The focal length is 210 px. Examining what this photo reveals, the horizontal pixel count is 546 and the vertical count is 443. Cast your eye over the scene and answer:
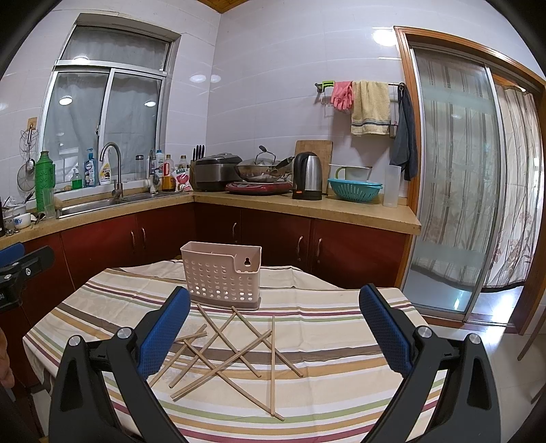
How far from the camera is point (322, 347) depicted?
1.162 feet

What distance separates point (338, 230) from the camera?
0.757m

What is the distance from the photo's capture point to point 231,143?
65.16 inches

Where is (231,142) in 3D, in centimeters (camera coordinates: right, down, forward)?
(-35.7, -73.1, 165.3)

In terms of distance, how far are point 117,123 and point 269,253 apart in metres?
1.615

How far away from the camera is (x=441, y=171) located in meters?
1.037

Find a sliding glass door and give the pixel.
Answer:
(454,184)

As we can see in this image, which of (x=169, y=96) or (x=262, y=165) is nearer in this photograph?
(x=262, y=165)

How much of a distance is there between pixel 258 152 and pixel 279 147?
0.643 ft

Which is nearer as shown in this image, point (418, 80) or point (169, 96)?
point (418, 80)

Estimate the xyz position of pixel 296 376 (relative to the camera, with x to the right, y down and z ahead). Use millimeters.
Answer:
(38, 251, 290)

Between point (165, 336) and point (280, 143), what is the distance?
1.506m

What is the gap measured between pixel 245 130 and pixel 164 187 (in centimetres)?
77.8

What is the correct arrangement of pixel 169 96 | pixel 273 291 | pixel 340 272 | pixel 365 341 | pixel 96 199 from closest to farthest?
pixel 365 341
pixel 273 291
pixel 340 272
pixel 96 199
pixel 169 96

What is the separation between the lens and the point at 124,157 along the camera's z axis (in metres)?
1.327

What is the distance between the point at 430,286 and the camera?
48.02 inches

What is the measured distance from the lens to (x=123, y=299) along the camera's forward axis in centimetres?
44.2

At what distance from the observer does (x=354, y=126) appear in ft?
3.545
